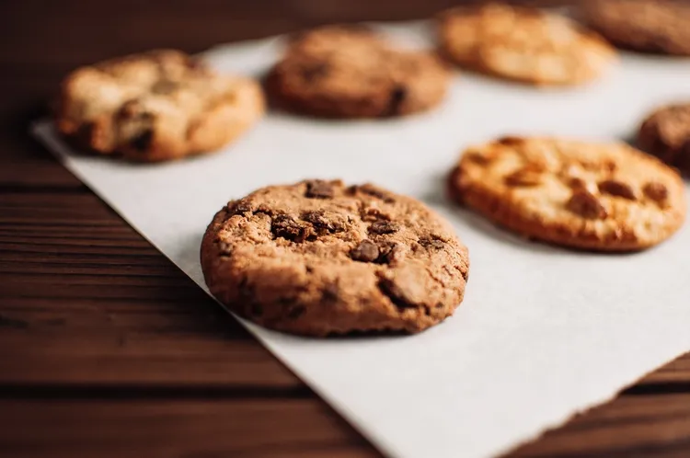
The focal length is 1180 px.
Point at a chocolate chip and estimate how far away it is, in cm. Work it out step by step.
Location: (586, 205)
Opposite edges: (570, 197), (607, 215)
Apparent span = √((607 - 570)² + (215 - 197)²) = 41 px
Actual span ≈ 1.2 cm
Depth = focal length · actual span / apparent span = 1180 · 1.2 / 41 = 34.5 cm
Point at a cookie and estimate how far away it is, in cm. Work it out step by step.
Location: (333, 259)
Opposite edges: (202, 250), (467, 270)
Apparent span = √((467 - 202)² + (270 - 250)²) = 266 px
Actual span ≈ 6.9 cm
Depth = focal length · actual span / apparent span = 1180 · 6.9 / 266 = 30.6 cm
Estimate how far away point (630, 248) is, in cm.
33.8
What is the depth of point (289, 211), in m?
0.32
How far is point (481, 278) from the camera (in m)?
0.32
